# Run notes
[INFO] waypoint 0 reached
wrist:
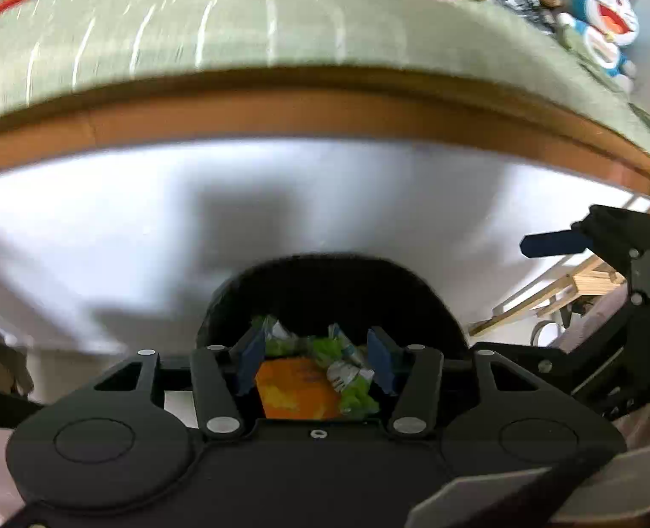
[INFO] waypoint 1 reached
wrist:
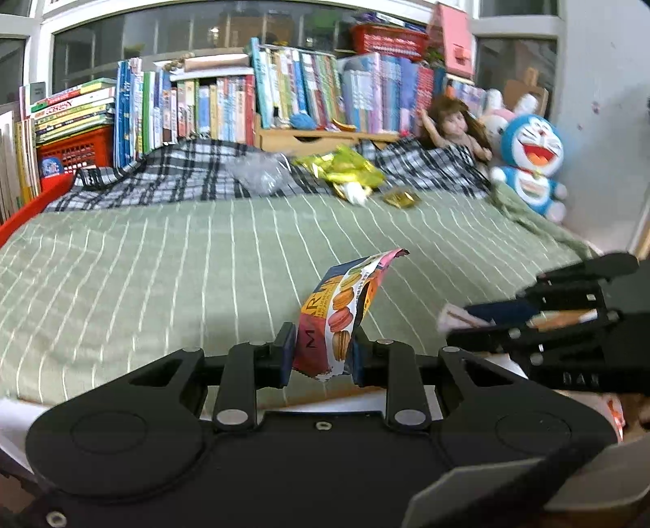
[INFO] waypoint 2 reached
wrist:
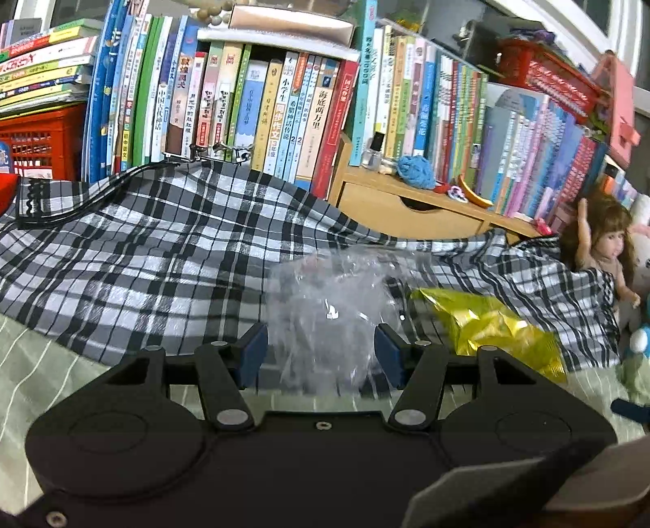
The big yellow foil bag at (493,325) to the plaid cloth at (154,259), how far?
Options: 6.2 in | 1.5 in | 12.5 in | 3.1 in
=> 12.5 in
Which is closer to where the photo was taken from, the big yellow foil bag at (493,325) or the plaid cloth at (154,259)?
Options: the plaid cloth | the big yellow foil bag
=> the big yellow foil bag
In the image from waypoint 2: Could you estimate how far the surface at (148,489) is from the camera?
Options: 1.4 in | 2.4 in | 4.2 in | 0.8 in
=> 1.4 in
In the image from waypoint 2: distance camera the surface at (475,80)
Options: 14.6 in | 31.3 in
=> 14.6 in
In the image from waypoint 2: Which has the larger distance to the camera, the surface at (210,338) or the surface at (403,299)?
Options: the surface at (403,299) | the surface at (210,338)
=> the surface at (403,299)
